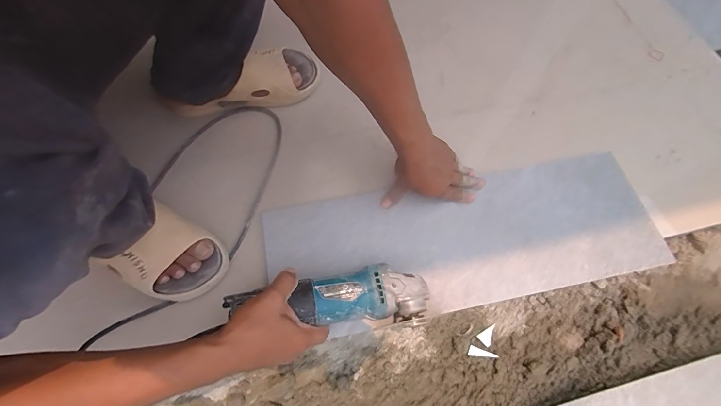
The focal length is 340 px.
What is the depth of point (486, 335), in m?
0.598
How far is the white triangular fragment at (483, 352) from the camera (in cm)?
57.8
